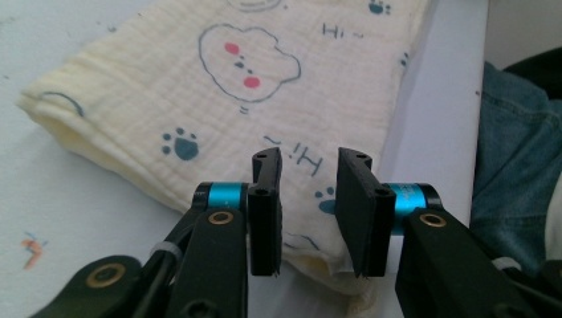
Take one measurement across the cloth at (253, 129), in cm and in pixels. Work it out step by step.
True size ≈ 14.8 cm
Opposite edges: (30, 84), (381, 156)
Size in the image = √((381 − 30)² + (156 − 84)²) = 358 px
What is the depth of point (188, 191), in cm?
10.0
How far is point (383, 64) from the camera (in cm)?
17.4
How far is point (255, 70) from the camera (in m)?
0.153
